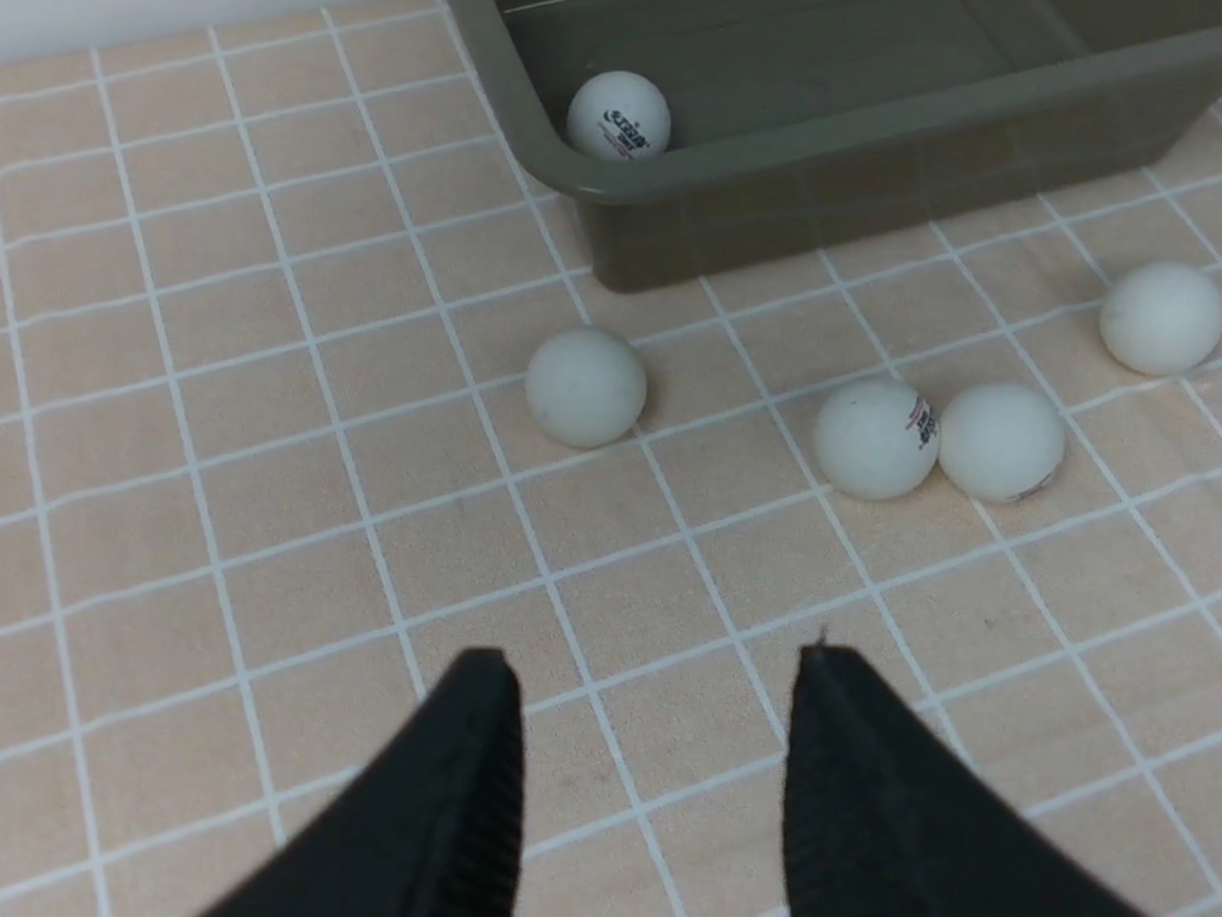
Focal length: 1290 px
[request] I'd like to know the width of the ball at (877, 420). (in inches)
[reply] 1.5 in or so.
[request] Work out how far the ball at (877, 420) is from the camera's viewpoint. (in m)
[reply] Estimated at 0.404 m.
